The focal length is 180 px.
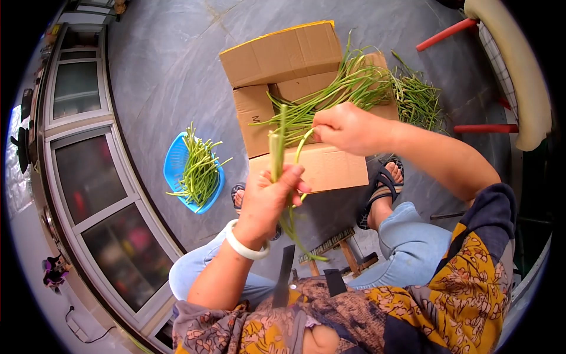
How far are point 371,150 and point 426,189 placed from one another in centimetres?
52.5

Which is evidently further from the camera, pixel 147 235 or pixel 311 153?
pixel 147 235

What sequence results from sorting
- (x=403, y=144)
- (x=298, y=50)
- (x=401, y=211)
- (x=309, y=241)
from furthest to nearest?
(x=309, y=241) → (x=298, y=50) → (x=401, y=211) → (x=403, y=144)

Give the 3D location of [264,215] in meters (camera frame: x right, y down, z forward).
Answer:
(-0.023, 0.057, 0.234)

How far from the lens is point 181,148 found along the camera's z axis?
67.6 centimetres

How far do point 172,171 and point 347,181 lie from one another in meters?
0.69

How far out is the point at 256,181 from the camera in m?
0.25

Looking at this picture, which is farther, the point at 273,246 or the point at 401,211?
the point at 273,246

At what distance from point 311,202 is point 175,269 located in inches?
19.33

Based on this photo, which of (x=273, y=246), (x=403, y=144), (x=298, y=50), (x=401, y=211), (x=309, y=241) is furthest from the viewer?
(x=273, y=246)

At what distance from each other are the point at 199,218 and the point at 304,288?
0.71 metres

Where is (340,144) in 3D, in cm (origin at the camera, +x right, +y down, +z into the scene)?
(7.9, -3.8, 23.3)

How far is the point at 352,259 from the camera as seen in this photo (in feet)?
1.82

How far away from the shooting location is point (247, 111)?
0.52 m

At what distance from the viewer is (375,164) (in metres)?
0.55

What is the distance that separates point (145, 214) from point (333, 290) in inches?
40.75

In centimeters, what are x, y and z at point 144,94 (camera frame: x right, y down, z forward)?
(-76.1, -43.7, 72.2)

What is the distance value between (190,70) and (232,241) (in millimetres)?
726

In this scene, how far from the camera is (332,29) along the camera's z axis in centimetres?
33.9

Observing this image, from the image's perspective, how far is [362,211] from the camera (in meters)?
0.57

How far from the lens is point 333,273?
27.3 cm

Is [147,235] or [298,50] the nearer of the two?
[298,50]

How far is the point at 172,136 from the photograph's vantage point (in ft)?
2.38
